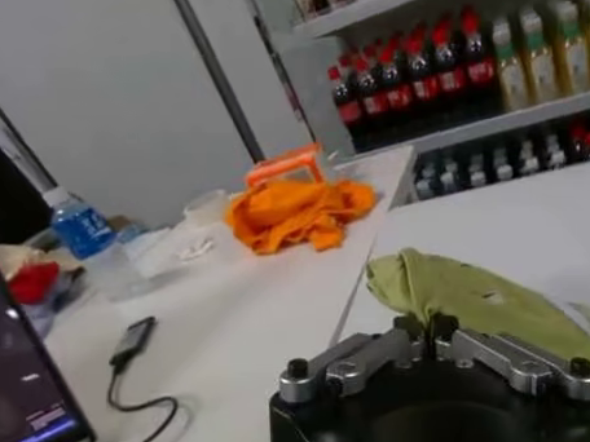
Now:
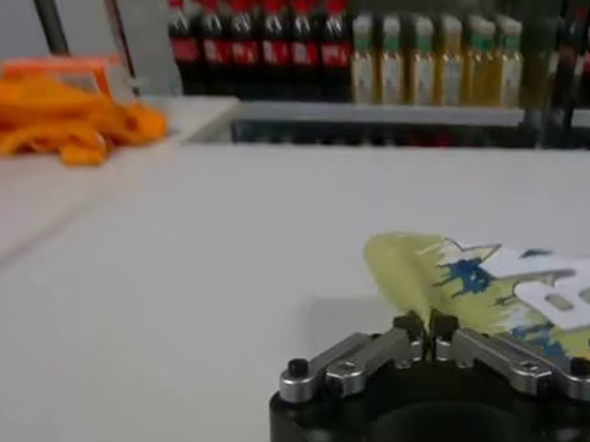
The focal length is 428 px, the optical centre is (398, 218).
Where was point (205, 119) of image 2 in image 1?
[397, 175]
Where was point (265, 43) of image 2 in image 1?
[415, 82]
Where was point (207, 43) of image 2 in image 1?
[366, 99]
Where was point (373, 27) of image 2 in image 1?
[512, 32]
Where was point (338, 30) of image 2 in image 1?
[478, 46]
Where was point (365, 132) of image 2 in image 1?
[523, 132]
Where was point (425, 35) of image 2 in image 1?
[569, 20]
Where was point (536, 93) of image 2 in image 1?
out of view
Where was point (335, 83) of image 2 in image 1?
[488, 97]
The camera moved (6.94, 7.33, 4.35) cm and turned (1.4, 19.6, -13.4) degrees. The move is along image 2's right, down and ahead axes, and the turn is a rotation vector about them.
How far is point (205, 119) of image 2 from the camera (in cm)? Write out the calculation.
Same point in image 1: (397, 175)
Lens distortion: small
With the camera's turn undone = (397, 175) rotated by (-1.4, -19.6, 13.4) degrees = (256, 167)
Parallax in x = 256 - 205 = 51 px
Pixels from centre = 256 - 398 = -142 px
Depth = (focal length * move right - pixels from centre * move ahead) / parallax = (428 * 6.94 - (-142) * 4.35) / 51 = (2970.32 - (-617.7)) / 51 = 3588.02 / 51 = 70.4 cm
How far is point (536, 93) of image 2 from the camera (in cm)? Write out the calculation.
Same point in image 1: out of view, so can't triangulate
Depth: about 101.1 cm
